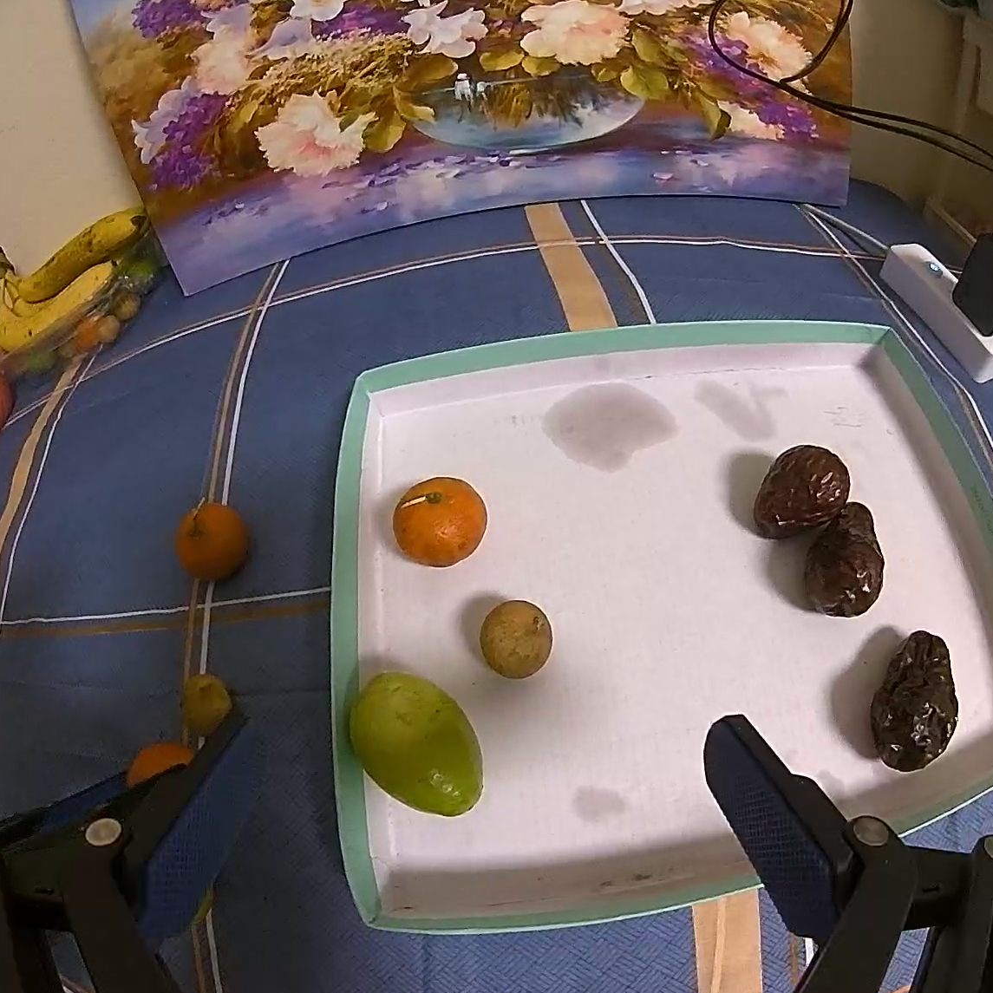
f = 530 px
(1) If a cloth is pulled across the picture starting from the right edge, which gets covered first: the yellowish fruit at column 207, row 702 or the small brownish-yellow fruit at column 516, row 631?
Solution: the small brownish-yellow fruit
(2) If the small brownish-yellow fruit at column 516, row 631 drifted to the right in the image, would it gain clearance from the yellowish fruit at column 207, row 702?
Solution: yes
